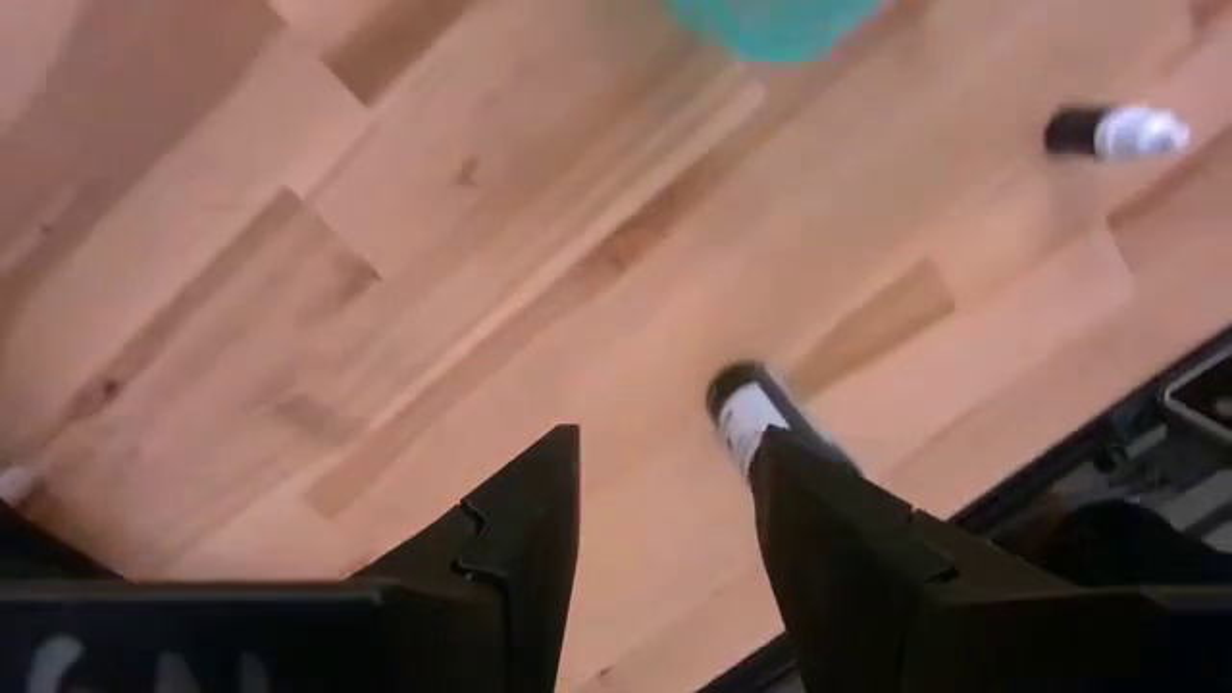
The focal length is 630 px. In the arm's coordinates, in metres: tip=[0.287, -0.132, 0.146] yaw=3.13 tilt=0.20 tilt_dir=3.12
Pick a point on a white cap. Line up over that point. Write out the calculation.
White cap: at (1140, 133)
Where the gripper would land: (575, 276)
Error right in the image ≈ 0.185 m
Error up in the image ≈ 0.052 m
Image right, in the arm's axes = (cos(yaw), sin(yaw)) = (cos(3.13), sin(3.13)) = (-1.000, 0.012)
Image up, in the arm's axes = (-sin(yaw), cos(yaw)) = (-0.012, -1.000)
Move = error right * image right + error up * image up = 0.185 * (-1.000, 0.012) + 0.052 * (-0.012, -1.000) = (-0.186, -0.050) m
Target = tip + move = (0.287, -0.132) + (-0.186, -0.050) = (0.101, -0.182) m
Distance to move = sqrt((-0.186)^2 + (-0.050)^2) = 0.193 m
Lined up already (within 0.02 m)? 0.193 >= 0.02, so no
